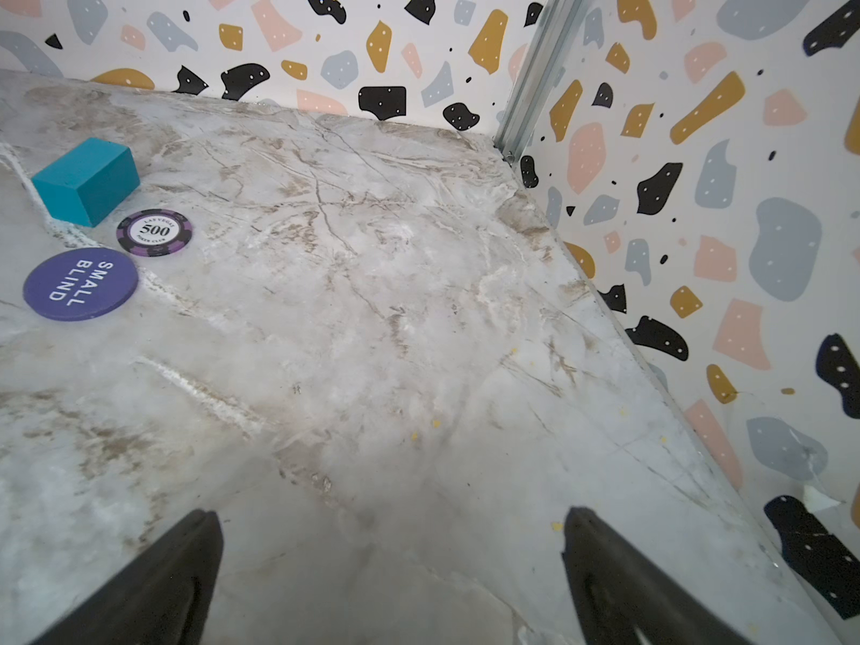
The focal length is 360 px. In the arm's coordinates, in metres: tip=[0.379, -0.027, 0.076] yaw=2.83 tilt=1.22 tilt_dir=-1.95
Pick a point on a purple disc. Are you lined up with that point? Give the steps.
Purple disc: at (83, 283)
Spot straight below the gripper: (364, 577)
Offset right in the picture ≈ -0.156 m
Offset up in the picture ≈ 0.114 m
Picture right, in the arm's axes = (cos(yaw), sin(yaw)) = (cos(2.83), sin(2.83)) = (-0.952, 0.307)
Picture up, in the arm's axes = (-sin(yaw), cos(yaw)) = (-0.307, -0.952)
Move = offset right * picture right + offset up * picture up = -0.156 * (-0.952, 0.307) + 0.114 * (-0.307, -0.952) = (0.114, -0.156) m
New position = tip + move = (0.379, -0.027) + (0.114, -0.156) = (0.493, -0.183) m
Length of the move = sqrt(0.114^2 + (-0.156)^2) = 0.193 m
Lined up (within 0.02 m)? 0.193 >= 0.02, so no
